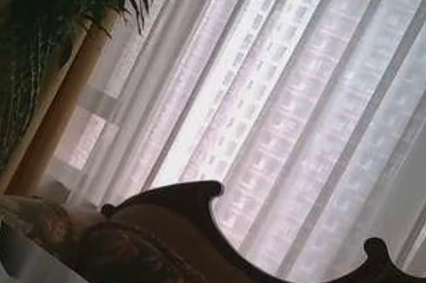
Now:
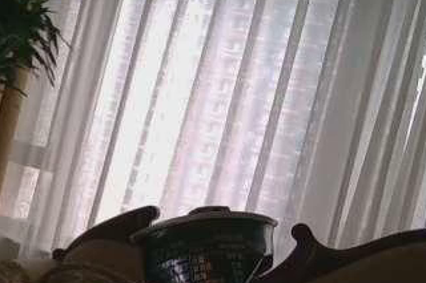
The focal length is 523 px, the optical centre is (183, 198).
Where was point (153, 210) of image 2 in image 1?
[217, 186]
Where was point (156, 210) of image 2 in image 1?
[220, 186]
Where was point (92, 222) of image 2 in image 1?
[148, 185]
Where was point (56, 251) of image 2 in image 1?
[106, 207]
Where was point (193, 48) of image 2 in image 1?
[295, 25]
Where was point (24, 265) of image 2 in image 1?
[70, 212]
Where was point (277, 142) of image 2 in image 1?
[364, 145]
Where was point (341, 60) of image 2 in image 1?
out of view
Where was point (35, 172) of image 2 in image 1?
[101, 121]
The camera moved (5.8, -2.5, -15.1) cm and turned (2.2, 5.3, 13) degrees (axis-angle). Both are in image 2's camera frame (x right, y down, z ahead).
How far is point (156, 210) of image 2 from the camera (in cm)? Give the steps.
In image 1: (220, 186)
Lens distortion: small
Corrected for the turn = (220, 186) rotated by (-2.2, -5.3, -13) degrees = (171, 203)
Shift in x = 171 - 156 = 15 px
Pixels from centre = 171 - 183 = -12 px
Depth = (focal length * move right - pixels from centre * move ahead) / shift = (523 * 5.8 - (-12) * (-15.1)) / 15 = (3033.4 - 181.2) / 15 = 2852.2 / 15 = 190.1 cm
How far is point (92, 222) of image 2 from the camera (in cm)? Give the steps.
In image 1: (148, 185)
Lens distortion: small
Corrected for the turn = (148, 185) rotated by (-2.2, -5.3, -13) degrees = (100, 219)
Shift in x = 100 - 92 = 8 px, too small to triangulate
Depth by eye ~ 264.8 cm
